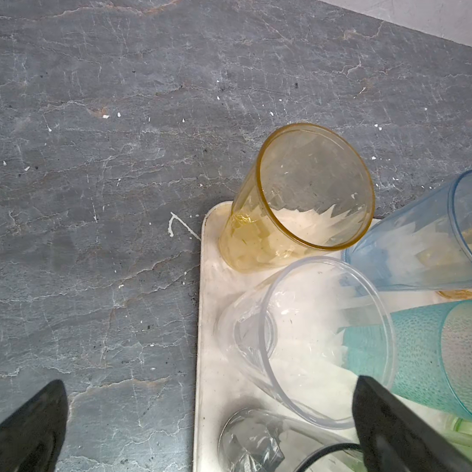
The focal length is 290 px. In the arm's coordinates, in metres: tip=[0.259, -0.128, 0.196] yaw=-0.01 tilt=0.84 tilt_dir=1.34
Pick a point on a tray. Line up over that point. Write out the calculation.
Tray: pixel (225, 391)
Where the gripper would land: (161, 367)
Gap right in the picture ≈ 0.059 m
Gap up in the picture ≈ -0.020 m
Picture right, in the arm's axes = (cos(yaw), sin(yaw)) = (cos(-0.01), sin(-0.01)) = (1.000, -0.010)
Picture up, in the arm's axes = (-sin(yaw), cos(yaw)) = (0.010, 1.000)
Move = gap right * picture right + gap up * picture up = 0.059 * (1.000, -0.010) + (-0.020) * (0.010, 1.000) = (0.059, -0.021) m
Goal = tip + move = (0.259, -0.128) + (0.059, -0.021) = (0.318, -0.149) m
Distance to move = sqrt(0.059^2 + (-0.021)^2) = 0.063 m
Lined up to begin with (within 0.02 m)? 0.063 >= 0.02, so no
